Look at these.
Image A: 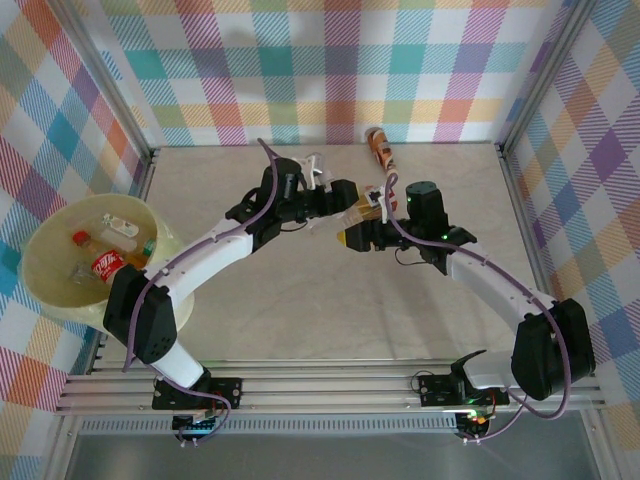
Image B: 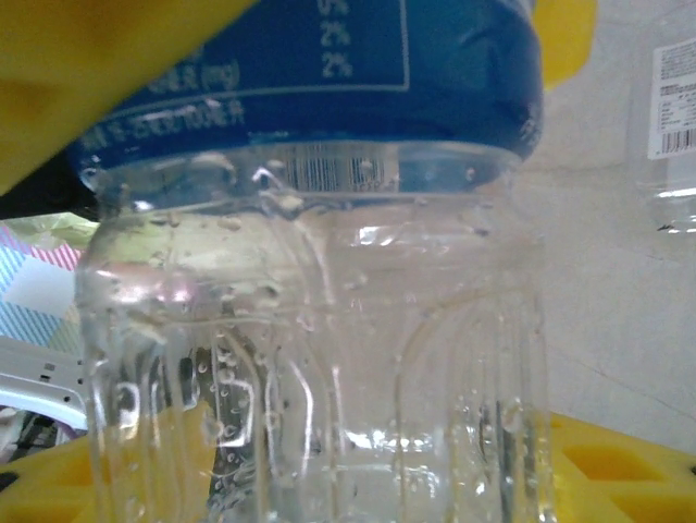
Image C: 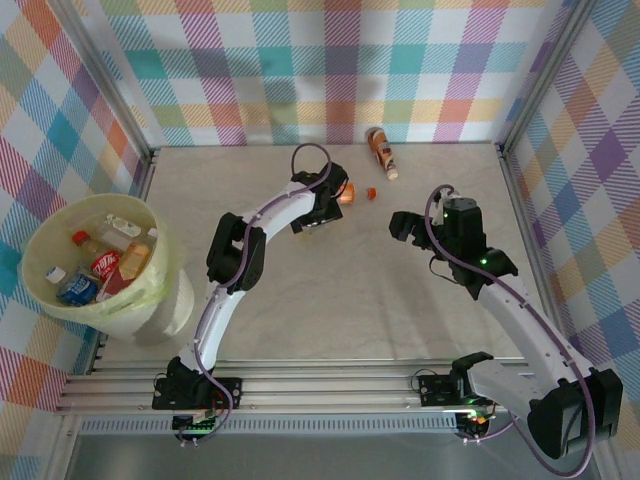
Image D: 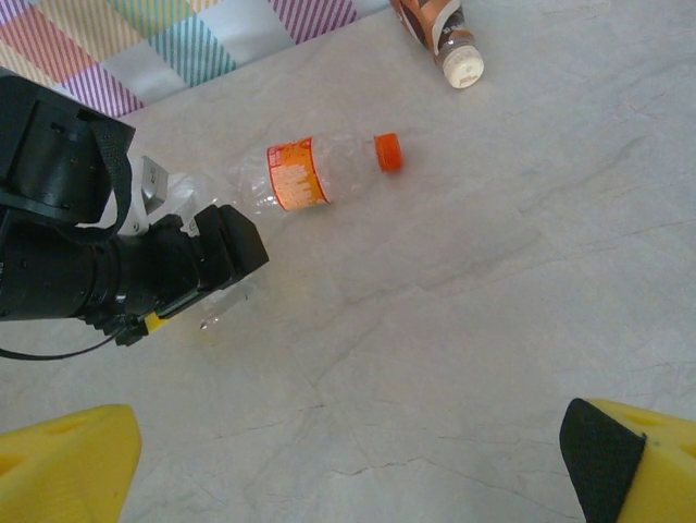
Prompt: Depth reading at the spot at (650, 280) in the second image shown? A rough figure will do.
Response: The spot at (650, 280) in the second image shown sits about 262 millimetres away.

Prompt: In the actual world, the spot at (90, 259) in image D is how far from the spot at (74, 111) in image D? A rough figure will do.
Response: roughly 85 millimetres

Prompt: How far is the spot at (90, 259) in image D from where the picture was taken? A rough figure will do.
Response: The camera is 247 millimetres from the spot at (90, 259) in image D.

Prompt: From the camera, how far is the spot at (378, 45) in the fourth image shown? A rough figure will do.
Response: 456 millimetres, roughly.

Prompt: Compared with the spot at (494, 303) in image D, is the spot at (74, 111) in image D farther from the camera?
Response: no

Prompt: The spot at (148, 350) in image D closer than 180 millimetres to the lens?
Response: no

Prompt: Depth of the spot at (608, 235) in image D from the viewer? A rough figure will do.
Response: Approximately 281 millimetres.

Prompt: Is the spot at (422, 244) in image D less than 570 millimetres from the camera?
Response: yes

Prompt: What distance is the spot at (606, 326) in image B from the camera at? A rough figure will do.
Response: 268 millimetres.

